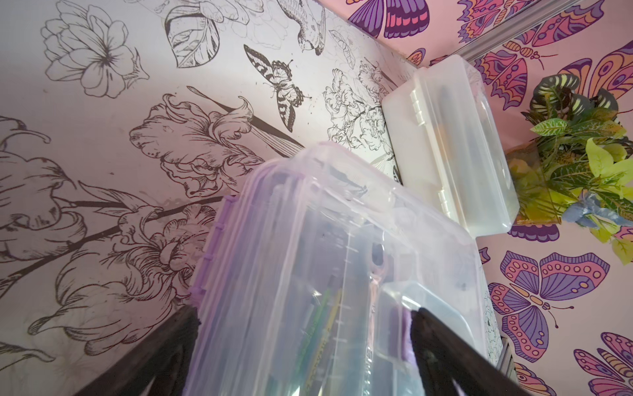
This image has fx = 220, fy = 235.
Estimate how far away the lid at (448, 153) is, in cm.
32.1
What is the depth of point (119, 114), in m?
0.16
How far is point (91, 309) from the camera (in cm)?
13.1
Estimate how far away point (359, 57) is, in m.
0.40
